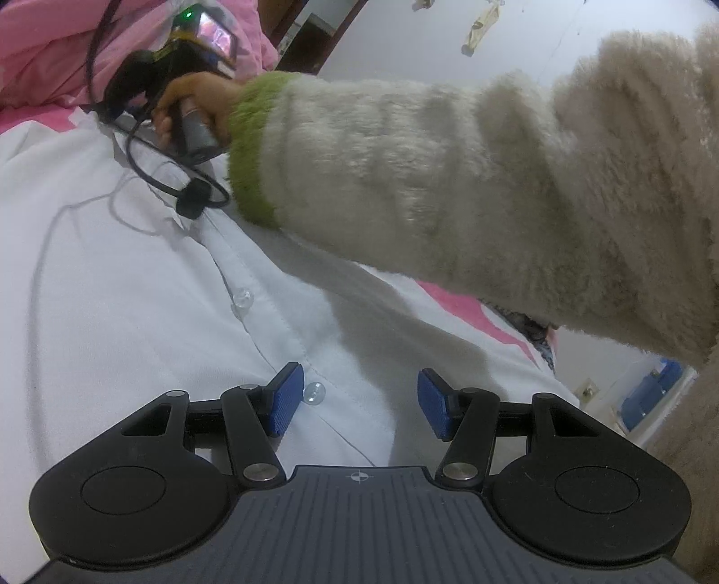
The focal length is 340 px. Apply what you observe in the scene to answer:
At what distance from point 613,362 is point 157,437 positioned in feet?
4.90

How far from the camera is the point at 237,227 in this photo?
0.737 ft

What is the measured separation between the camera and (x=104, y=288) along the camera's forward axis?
126mm

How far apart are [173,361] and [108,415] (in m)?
0.04

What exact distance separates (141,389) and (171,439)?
52mm

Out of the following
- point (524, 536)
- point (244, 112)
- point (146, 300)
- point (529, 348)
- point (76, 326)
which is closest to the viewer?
point (524, 536)

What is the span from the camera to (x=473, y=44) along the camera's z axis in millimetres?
1212

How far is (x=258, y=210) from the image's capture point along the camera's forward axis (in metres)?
0.23

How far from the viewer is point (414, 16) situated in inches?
52.57

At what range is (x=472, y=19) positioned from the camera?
1.18m

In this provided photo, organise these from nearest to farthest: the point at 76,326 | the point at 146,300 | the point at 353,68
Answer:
the point at 76,326 < the point at 146,300 < the point at 353,68

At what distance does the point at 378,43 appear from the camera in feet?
4.82

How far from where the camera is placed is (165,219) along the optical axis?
0.20m

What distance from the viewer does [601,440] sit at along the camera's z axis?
0.200ft

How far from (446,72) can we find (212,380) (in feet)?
5.53

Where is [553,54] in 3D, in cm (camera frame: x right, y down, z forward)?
(87.5, -110.4, 103.2)

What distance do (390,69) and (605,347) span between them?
1661 millimetres

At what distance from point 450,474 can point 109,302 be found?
0.494ft

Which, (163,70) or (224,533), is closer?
(224,533)

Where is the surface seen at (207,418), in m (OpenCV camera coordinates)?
(-0.045, 0.036, 0.087)

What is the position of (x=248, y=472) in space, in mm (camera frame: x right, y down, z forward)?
(-23, 37, 61)

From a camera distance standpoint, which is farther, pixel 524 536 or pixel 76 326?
pixel 76 326

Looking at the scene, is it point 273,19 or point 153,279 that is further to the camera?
point 273,19
